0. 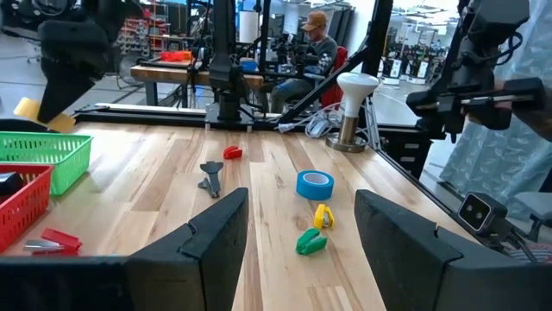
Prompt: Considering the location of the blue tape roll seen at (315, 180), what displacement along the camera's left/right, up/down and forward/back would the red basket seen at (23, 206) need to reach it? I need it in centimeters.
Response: Right 35.4cm; up 1.8cm; forward 16.0cm

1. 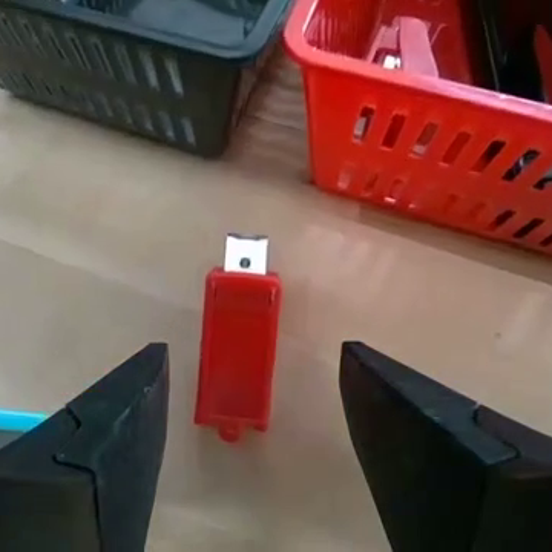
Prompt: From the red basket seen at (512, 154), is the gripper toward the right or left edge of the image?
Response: Left

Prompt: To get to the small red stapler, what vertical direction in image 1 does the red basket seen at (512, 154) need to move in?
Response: Down

